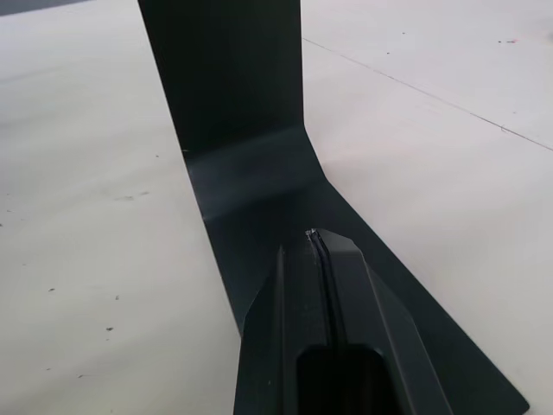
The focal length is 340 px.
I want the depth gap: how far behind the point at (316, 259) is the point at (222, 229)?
1.9 inches
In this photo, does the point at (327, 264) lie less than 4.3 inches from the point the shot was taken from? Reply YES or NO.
YES
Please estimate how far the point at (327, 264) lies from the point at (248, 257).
1.8 inches
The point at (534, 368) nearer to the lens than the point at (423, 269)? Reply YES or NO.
YES
